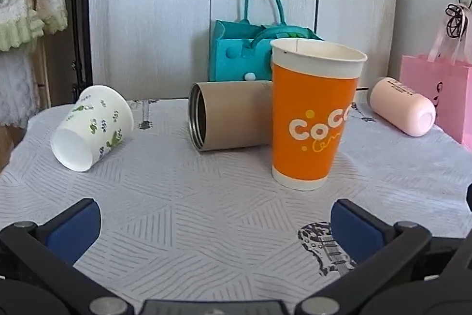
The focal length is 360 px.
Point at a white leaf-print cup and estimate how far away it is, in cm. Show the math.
Position in the image: (91, 128)
Edge pixels: (71, 109), (111, 149)
Apparent size = √((111 − 71)² + (149 − 109)²) = 57 px
Actual size ≈ 5.8 cm
Depth = focal length × actual size ÷ apparent size = 360 × 5.8 ÷ 57 = 36.6 cm
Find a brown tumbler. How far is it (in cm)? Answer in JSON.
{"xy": [229, 121], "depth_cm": 37.2}
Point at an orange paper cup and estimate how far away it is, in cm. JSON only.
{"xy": [310, 114], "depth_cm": 30.1}
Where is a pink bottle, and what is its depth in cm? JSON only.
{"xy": [402, 105], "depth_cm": 45.6}
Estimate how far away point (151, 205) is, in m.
0.304
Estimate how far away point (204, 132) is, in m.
0.395
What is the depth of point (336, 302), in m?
0.060
